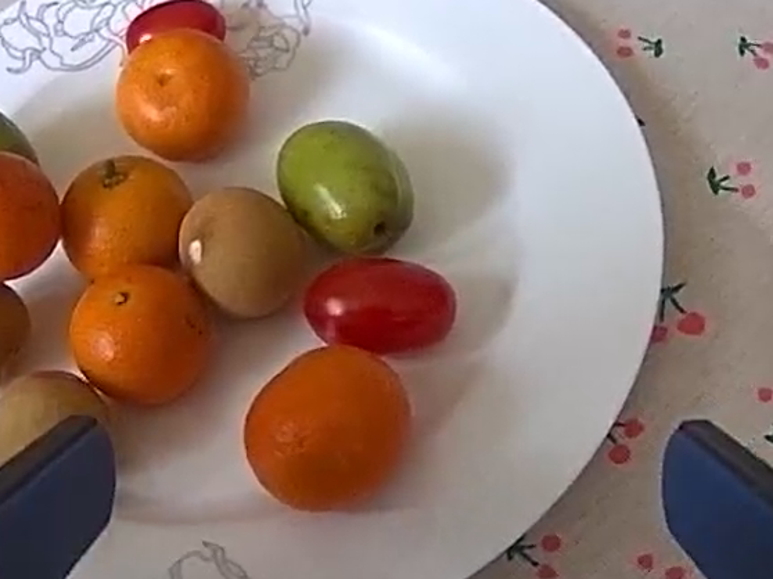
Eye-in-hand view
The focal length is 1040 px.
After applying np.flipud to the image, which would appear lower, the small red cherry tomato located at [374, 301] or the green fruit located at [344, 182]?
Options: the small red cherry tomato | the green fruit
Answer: the green fruit
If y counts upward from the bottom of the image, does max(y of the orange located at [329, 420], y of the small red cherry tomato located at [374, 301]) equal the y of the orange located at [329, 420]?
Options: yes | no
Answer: no
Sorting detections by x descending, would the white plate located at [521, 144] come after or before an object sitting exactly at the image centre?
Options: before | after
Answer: before
